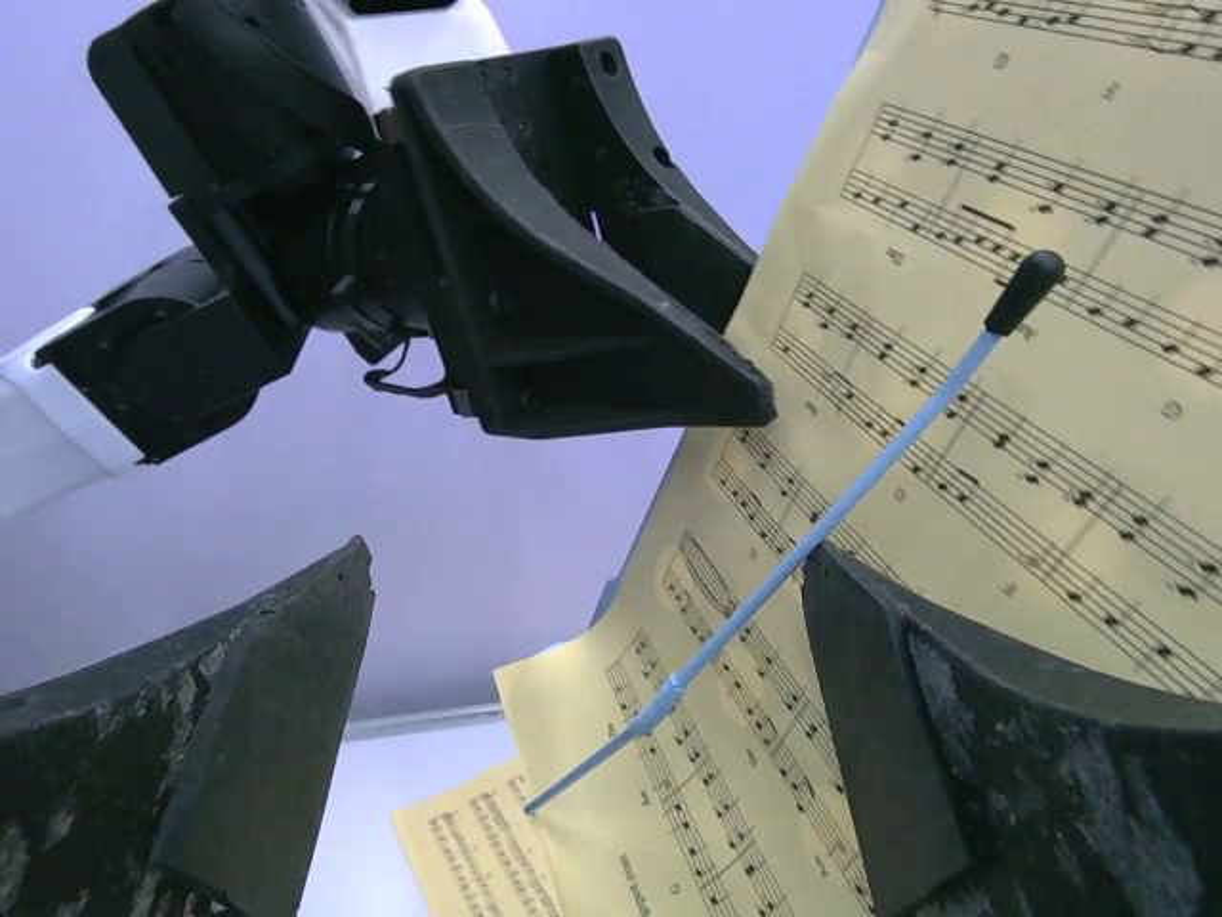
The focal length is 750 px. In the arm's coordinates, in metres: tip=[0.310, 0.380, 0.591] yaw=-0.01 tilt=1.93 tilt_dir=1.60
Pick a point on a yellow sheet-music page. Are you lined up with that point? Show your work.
Yellow sheet-music page: pixel (995, 132)
Where the gripper would land, going straight down: (551, 889)
Offset right in the image ≈ 0.070 m
Offset up in the image ≈ 0.034 m
Image right, in the arm's axes = (cos(yaw), sin(yaw)) = (cos(-0.01), sin(-0.01)) = (1.000, -0.010)
Image up, in the arm's axes = (-sin(yaw), cos(yaw)) = (0.010, 1.000)
Move = offset right · image right + offset up · image up = 0.070 · (1.000, -0.010) + 0.034 · (0.010, 1.000) = (0.070, 0.033) m
Target = tip + move = (0.310, 0.380) + (0.070, 0.033) = (0.380, 0.413) m
Length of the move = √(0.070² + 0.033²) = 0.077 m
Lined up (within 0.02 m)? 0.077 ≥ 0.02, so no
